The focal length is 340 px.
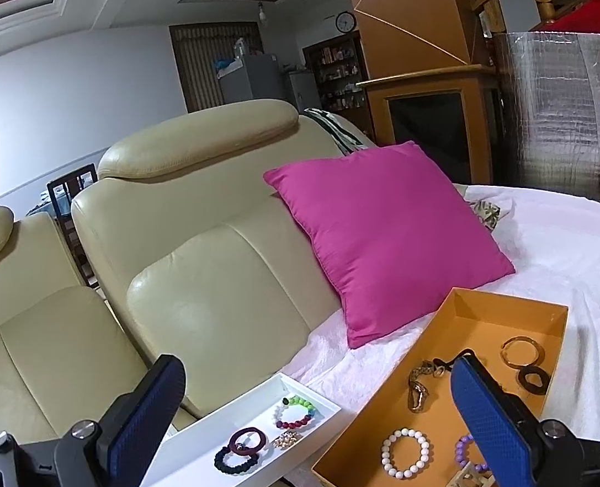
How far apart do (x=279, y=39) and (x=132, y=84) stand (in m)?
2.65

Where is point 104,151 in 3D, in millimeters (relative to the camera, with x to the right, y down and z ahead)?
(-2286, -1093, 3382)

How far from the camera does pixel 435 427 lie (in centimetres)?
34.8

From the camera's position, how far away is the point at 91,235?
22.26 inches

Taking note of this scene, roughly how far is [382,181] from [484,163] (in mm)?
562

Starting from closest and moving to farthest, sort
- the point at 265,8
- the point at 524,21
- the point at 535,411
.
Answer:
the point at 535,411, the point at 524,21, the point at 265,8

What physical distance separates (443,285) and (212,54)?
4790 mm

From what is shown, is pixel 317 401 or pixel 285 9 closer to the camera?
pixel 317 401

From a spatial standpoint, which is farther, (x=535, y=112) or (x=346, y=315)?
(x=535, y=112)

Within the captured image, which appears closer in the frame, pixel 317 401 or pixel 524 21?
pixel 317 401

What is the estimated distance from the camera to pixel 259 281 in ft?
1.87

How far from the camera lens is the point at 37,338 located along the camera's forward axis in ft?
1.53

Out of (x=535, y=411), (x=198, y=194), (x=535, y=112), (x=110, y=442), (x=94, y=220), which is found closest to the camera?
(x=110, y=442)

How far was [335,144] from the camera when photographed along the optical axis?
3.173 feet

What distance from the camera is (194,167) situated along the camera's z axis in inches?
26.64

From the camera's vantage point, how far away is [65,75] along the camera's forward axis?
2.86 m

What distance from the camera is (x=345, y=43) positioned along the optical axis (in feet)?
14.84

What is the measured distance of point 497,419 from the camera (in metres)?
0.07

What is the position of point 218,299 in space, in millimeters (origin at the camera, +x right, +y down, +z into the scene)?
(-133, 90, 539)

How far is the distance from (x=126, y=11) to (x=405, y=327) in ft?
14.27

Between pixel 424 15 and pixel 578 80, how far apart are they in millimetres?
553

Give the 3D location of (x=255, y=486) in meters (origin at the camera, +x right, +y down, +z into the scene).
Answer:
(-0.055, 0.279, 0.317)

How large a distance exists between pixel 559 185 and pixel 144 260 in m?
1.29
